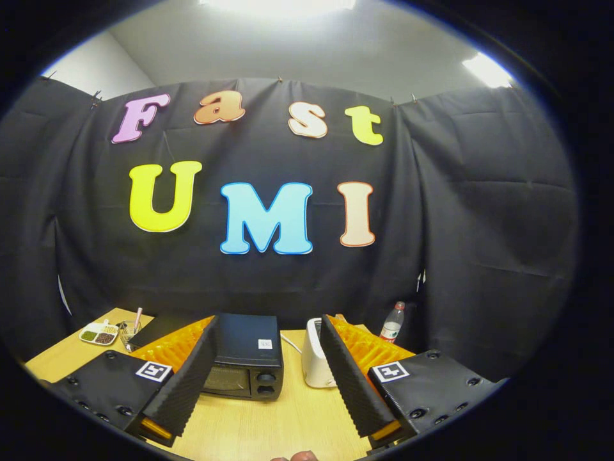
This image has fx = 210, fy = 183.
Query: What depth does the camera see pixel (433, 310) at?
Result: About 72.3 cm.
Query: Compute the norm of the vector from pixel (346, 216) to pixel (414, 271).
Result: About 45.9 cm.
Query: Which of pixel (414, 271) and pixel (206, 146) is at the front, depth-wise?
Result: Pixel (206, 146).
Query: What's the camera's distance to pixel (378, 268)?
Result: About 89.5 cm.
Query: Next: pixel (346, 216) or pixel (212, 280), which is closer to the camera?
Result: Pixel (212, 280).
